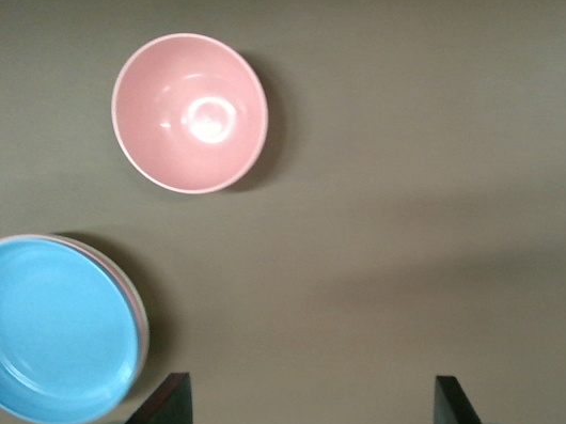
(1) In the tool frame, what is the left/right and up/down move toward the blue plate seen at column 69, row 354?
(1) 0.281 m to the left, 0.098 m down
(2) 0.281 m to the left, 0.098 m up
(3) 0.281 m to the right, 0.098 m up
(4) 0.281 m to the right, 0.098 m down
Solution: 1
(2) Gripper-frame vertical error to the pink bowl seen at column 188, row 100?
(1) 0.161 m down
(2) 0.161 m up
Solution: 2
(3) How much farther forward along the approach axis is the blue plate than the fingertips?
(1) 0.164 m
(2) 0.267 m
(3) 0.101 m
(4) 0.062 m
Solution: 2
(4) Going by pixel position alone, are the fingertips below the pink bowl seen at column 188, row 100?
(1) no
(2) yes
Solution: 2
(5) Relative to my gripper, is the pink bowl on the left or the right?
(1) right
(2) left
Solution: 2
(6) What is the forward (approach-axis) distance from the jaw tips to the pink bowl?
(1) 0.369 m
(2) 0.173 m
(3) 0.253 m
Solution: 3
